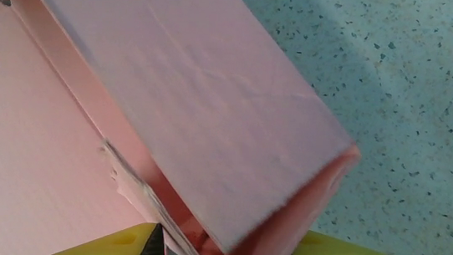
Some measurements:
1. Where's the paper box at <228, 152> relative to you, gripper frame, all three ways?
A) right: 0.002 metres; down: 0.036 metres; back: 0.011 metres B) right: 0.002 metres; up: 0.036 metres; back: 0.011 metres
B
